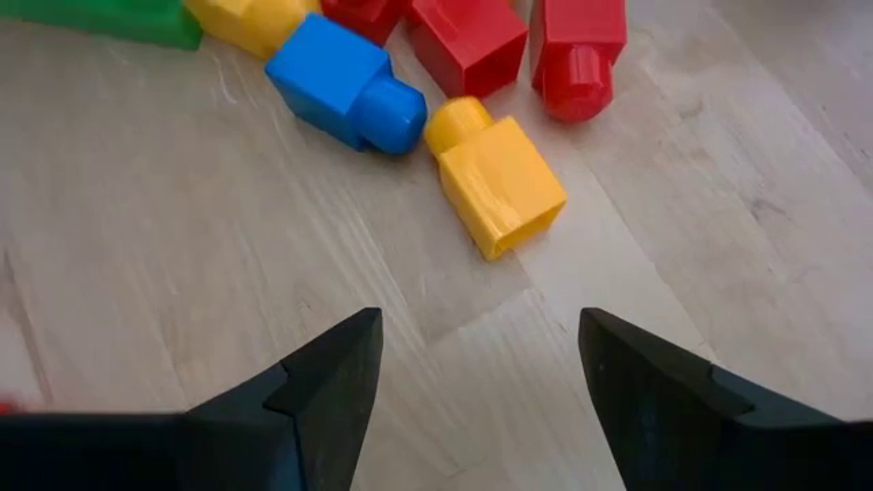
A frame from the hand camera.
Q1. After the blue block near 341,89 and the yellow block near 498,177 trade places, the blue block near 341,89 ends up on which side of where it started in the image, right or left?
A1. right

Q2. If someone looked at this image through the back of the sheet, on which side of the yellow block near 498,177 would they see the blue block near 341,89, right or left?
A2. right

